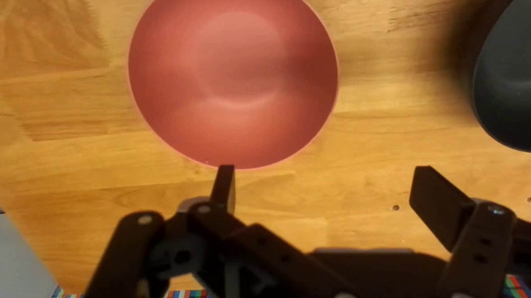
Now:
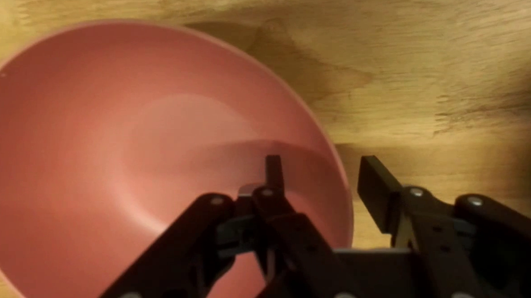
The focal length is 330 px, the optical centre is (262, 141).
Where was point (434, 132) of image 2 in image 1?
[388, 31]
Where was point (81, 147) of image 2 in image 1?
[172, 49]
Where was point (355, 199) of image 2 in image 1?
[340, 76]
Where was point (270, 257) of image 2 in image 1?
on the gripper
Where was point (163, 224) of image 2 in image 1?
[220, 100]
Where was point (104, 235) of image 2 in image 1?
[188, 105]
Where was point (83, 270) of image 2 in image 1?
[182, 123]
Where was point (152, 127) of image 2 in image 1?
[214, 35]
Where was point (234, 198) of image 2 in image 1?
[266, 80]
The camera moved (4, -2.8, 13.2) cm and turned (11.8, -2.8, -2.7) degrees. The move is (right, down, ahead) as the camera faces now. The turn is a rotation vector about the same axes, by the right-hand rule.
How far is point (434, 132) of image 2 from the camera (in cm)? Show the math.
In image 1: (388, 31)
Lens distortion: small
Without the rotation = (388, 31) rotated by (-11.8, 2.8, 2.7) degrees = (404, 107)
Parallax in x = 404 - 434 = -30 px
Pixels from centre = 404 - 262 = 142 px
Depth = (focal length * move right - pixels from centre * move ahead) / parallax = (330 * 4 - 142 * 13.2) / (-30) = (1320 - 1874.4) / (-30) = -554.4 / (-30) = 18.5 cm
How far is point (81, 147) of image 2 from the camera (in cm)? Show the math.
In image 1: (172, 49)
Lens distortion: small
Without the rotation = (172, 49) rotated by (-11.8, 2.8, 2.7) degrees = (195, 116)
Parallax in x = 195 - 81 = 114 px
Pixels from centre = 195 - 262 = -67 px
Depth = (focal length * move right - pixels from centre * move ahead) / parallax = (330 * 4 - (-67) * 13.2) / 114 = (1320 - (-884.4)) / 114 = 2204.4 / 114 = 19.3 cm
